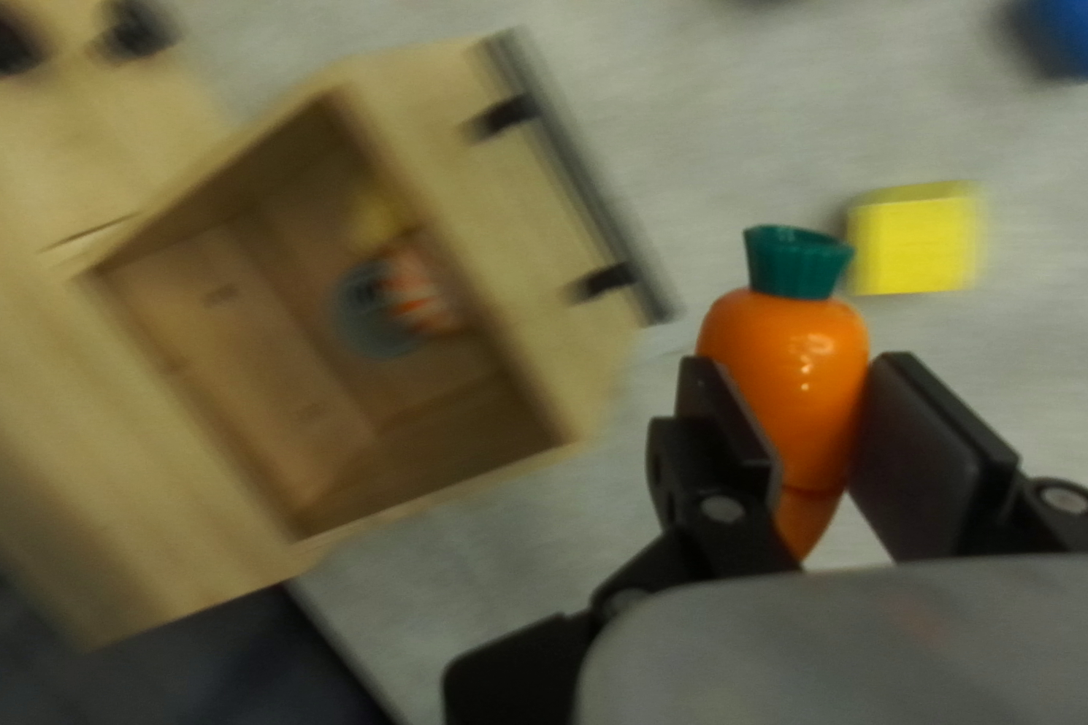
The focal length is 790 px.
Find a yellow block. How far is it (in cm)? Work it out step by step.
Position in the image: (915, 223)
Opposite edges: (911, 186), (915, 292)
Apparent size = √((915 − 911)² + (292 − 186)²) = 106 px
Physical size ≈ 4.4 cm
Depth = focal length × physical size ÷ apparent size = 790 × 4.4 ÷ 106 = 32.8 cm
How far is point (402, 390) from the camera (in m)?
0.469
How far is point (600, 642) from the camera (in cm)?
8.0
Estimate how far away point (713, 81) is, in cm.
34.8
